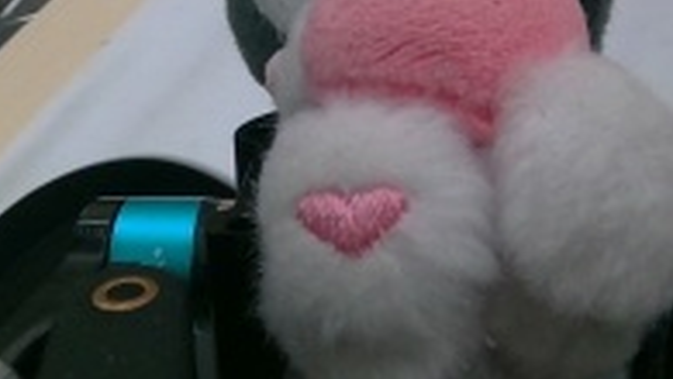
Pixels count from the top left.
depth to the spot at (232, 70) ... 39.1 cm
the small plush toy near (443, 118) camera range ... 6.8 cm
range to the spot at (578, 232) ... 6.1 cm
the small plush toy near (443, 118)–the spot at (609, 342) distance ... 2.5 cm
